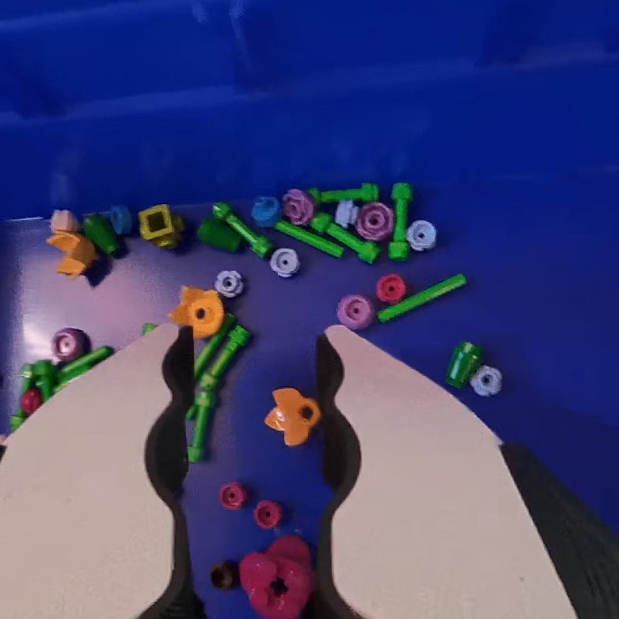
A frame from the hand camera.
The distance between the lens and the spot at pixel (468, 524) is 3.1 inches.
Of the spot at pixel (495, 71) and the spot at pixel (371, 176), the lower depth value goes to the spot at pixel (495, 71).
A string stretched from the spot at pixel (295, 234) to the spot at pixel (495, 71) would measure 2.5 inches.
In the real scene, the spot at pixel (468, 524) and the spot at pixel (51, 203) are separated by 5.8 inches, point to point.
The depth of the spot at pixel (51, 203) is 7.0 inches.
The direct distance between the spot at pixel (10, 348) and the spot at pixel (371, 176) works out to 4.5 inches.
The estimated depth of the spot at pixel (10, 348) from the camera is 7.2 inches.
In camera coordinates, the spot at pixel (407, 210) has a depth of 6.8 inches.
